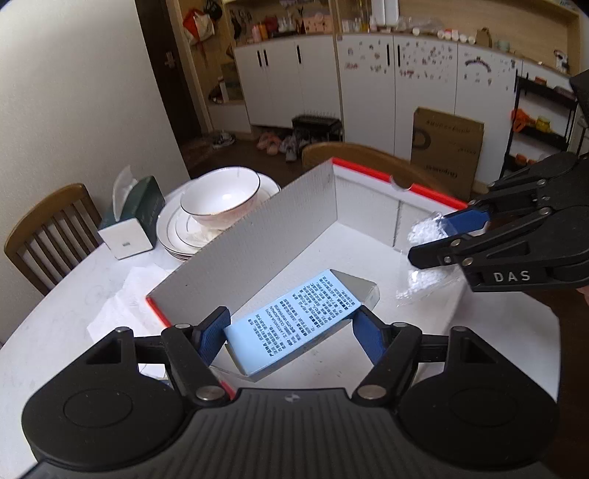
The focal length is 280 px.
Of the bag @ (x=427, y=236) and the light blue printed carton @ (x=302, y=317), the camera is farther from the bag.
